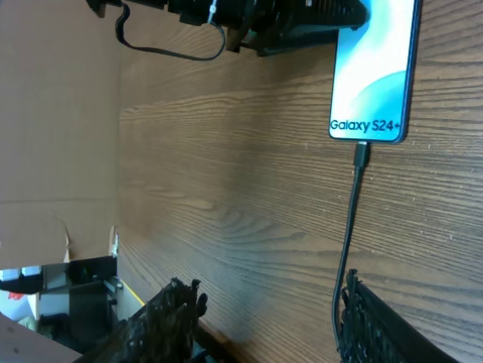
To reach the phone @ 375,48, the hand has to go right.
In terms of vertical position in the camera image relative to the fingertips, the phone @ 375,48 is further up.
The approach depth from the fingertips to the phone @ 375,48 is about 22.9 centimetres.
